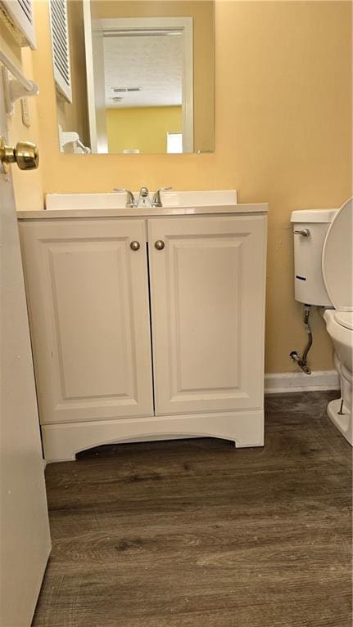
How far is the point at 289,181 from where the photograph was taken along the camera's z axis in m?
1.70

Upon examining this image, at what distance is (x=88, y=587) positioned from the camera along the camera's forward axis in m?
0.91

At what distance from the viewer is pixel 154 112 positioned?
156 centimetres

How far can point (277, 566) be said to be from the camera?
940 millimetres

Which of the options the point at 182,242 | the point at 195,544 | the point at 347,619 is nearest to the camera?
the point at 347,619

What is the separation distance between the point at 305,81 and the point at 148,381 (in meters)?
1.32

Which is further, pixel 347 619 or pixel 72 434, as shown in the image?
pixel 72 434

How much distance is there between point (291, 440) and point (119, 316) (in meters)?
0.76

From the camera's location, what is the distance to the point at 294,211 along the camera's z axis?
5.51 feet

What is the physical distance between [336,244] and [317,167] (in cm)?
44

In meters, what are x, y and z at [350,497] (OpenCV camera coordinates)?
(0.49, 0.52, 1.16)

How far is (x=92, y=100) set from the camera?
62.3 inches

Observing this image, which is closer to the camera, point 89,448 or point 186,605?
point 186,605

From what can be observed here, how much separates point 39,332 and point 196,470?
66 centimetres

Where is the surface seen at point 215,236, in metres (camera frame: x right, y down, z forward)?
(0.12, -0.24, 1.26)

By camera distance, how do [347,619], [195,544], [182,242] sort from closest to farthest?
1. [347,619]
2. [195,544]
3. [182,242]

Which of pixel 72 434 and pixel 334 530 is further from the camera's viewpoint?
pixel 72 434

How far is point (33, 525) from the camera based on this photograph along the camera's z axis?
2.75 feet

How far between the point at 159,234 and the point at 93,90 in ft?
2.48

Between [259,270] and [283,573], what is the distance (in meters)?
0.81

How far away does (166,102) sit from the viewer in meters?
1.57

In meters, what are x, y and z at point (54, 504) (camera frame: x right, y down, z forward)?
(-0.35, 0.55, 1.17)

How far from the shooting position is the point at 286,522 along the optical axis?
107 cm
